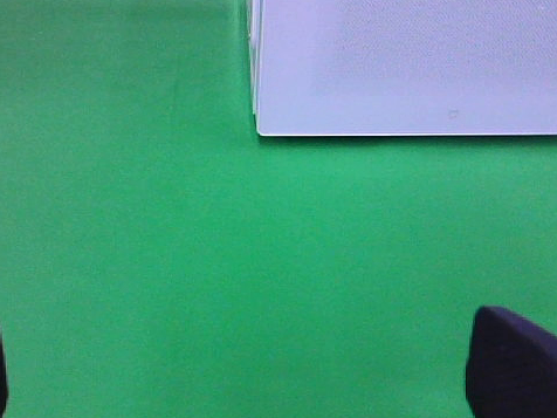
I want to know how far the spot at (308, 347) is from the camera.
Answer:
Looks like 38.5 centimetres.
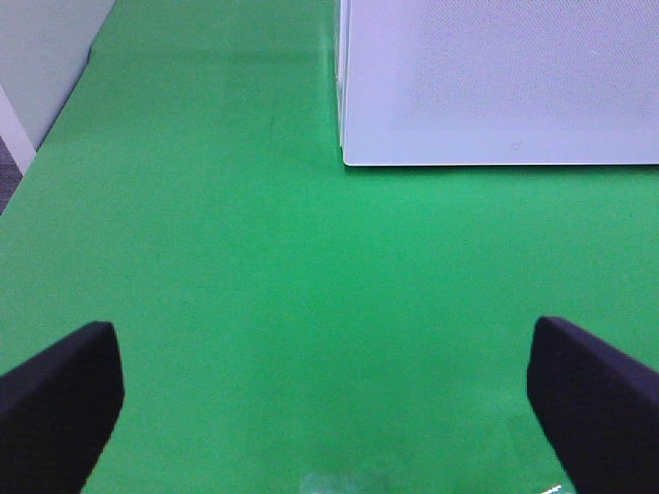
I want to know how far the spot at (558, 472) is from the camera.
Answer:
Looks like 32.1 centimetres.
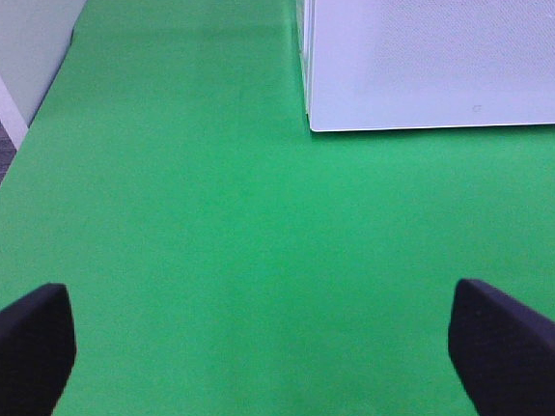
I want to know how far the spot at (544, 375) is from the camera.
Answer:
Looks like 8.8 centimetres.
